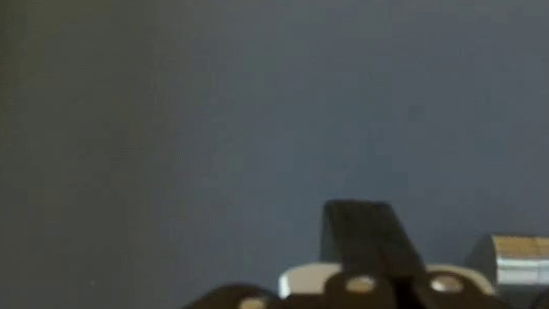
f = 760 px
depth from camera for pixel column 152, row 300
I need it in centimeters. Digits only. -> 21.1
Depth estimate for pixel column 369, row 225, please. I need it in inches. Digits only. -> 6.0
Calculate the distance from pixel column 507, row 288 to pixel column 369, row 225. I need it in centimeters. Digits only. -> 6.9
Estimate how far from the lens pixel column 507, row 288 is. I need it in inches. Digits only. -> 8.0
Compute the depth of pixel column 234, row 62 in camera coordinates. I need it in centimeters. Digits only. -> 26.9
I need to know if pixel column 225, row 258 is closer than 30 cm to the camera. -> yes
